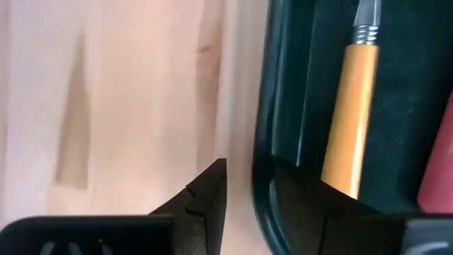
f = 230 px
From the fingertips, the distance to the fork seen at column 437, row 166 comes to 8 cm.
